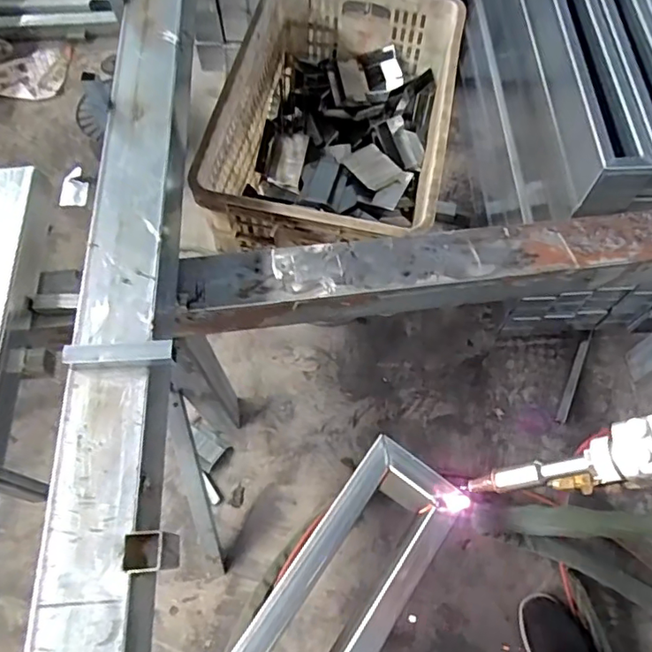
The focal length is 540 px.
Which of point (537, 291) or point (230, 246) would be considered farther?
point (230, 246)

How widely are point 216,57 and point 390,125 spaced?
763 millimetres

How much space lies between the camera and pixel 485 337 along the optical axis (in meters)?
1.368

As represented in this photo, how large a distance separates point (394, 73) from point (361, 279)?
1.927 feet

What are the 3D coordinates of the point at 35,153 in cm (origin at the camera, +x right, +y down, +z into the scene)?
(-81.0, -48.3, 156.2)

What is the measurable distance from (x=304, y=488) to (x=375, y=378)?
0.995 ft

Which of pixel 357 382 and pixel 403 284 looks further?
pixel 357 382

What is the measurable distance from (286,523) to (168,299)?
695 mm

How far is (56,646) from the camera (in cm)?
45.0

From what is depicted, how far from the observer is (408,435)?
1276 mm

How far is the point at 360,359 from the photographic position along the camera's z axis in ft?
4.435

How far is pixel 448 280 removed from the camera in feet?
2.332

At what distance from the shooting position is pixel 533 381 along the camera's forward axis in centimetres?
132.9

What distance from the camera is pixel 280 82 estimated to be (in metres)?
1.037

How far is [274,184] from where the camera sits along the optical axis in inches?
41.63

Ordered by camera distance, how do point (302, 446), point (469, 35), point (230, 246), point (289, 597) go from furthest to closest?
1. point (469, 35)
2. point (302, 446)
3. point (230, 246)
4. point (289, 597)

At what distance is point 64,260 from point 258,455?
0.743 m

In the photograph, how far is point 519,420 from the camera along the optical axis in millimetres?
1283

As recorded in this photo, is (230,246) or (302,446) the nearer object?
(230,246)

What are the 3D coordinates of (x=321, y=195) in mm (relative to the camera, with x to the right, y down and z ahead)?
(-8, -238, 994)

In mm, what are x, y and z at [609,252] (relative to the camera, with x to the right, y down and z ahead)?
(390, -101, 730)

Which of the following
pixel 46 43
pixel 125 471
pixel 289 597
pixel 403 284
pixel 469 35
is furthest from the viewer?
pixel 46 43

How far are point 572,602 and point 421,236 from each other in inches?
34.04
